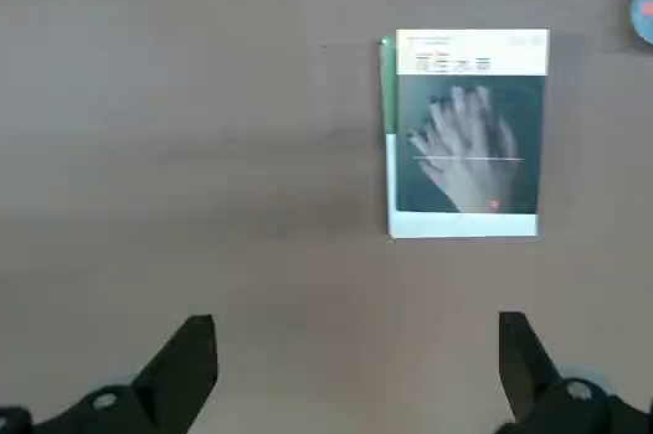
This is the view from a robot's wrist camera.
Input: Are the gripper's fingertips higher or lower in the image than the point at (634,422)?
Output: Higher
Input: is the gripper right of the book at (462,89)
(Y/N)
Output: N
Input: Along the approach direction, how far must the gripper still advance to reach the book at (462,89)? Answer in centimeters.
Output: About 39.8 centimeters
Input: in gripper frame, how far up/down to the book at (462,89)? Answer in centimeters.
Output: Up 7.4 centimeters
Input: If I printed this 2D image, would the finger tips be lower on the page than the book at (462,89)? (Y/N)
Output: Y
